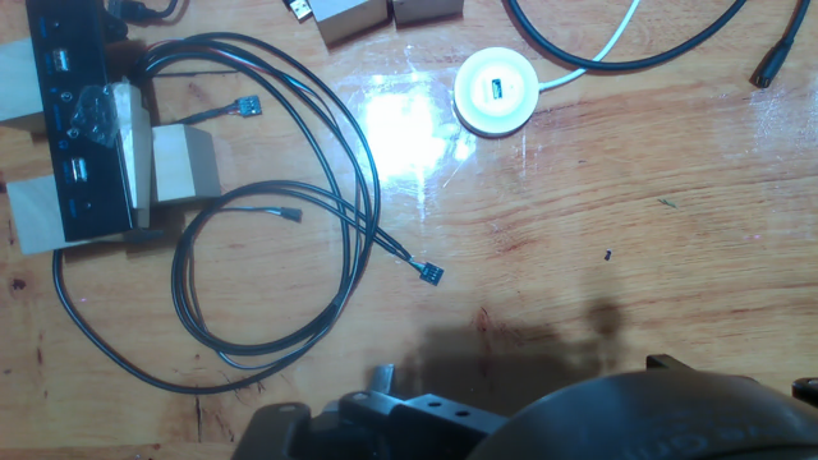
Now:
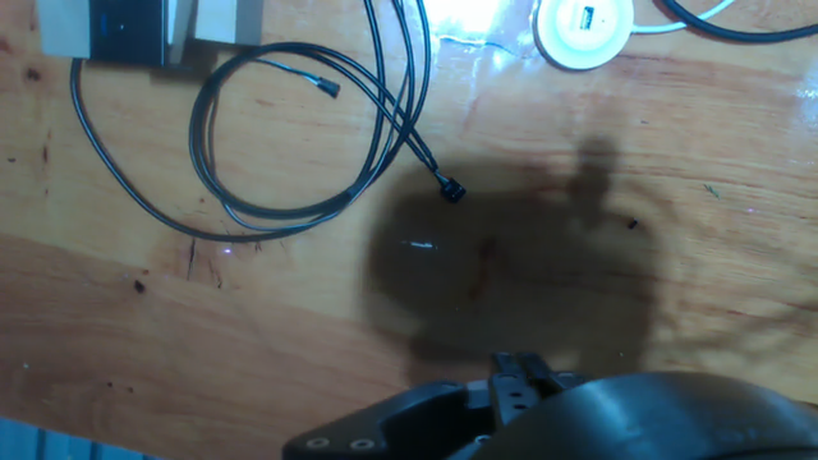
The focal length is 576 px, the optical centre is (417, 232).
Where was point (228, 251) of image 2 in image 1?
[232, 400]
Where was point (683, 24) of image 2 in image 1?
[582, 70]
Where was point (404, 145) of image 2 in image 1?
[373, 244]
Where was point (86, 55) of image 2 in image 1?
[62, 243]
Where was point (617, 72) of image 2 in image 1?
[541, 126]
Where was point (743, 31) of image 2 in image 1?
[636, 59]
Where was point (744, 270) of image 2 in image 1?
[729, 267]
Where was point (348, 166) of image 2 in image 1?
[327, 280]
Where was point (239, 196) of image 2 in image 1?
[231, 340]
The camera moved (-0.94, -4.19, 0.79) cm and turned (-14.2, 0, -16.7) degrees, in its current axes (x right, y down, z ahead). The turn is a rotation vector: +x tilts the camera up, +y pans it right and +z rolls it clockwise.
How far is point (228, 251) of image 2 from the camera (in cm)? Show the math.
In image 1: (232, 400)
Lens distortion: small
Without the rotation = (232, 400) rotated by (14.2, 0, 16.7) degrees = (218, 197)
Disparity in y = 197 - 251 = -54 px
Pixels from centre = 197 - 232 = -35 px
Depth = (focal length × move down - pixels from centre × move ahead) / disparity = (576 × (-4.19) - (-35) × 0.79) / (-54) = (-2413.44 - (-27.65)) / (-54) = -2385.79 / (-54) = 44.2 cm
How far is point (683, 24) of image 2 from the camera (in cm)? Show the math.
In image 1: (582, 70)
Lens distortion: small
Without the rotation = (582, 70) rotated by (14.2, 0, 16.7) degrees = (663, -34)
Disparity in y = -34 - 24 = -58 px
Pixels from centre = -34 - 232 = -266 px
Depth = (focal length × move down - pixels from centre × move ahead) / disparity = (576 × (-4.19) - (-266) × 0.79) / (-58) = (-2413.44 - (-210.14)) / (-58) = -2203.3 / (-58) = 38.0 cm
